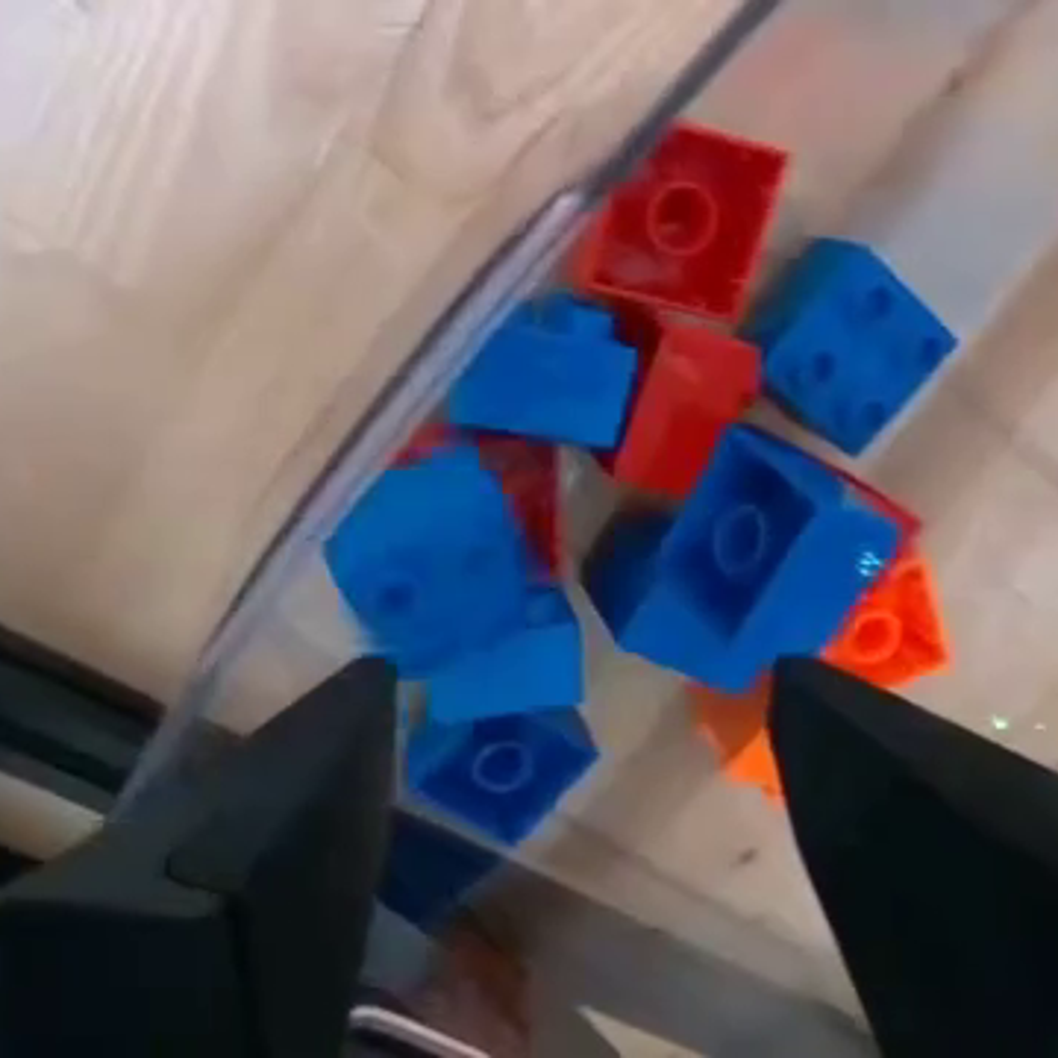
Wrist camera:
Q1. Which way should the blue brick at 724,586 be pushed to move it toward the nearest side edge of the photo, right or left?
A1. right

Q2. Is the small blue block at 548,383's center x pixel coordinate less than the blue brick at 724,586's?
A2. yes

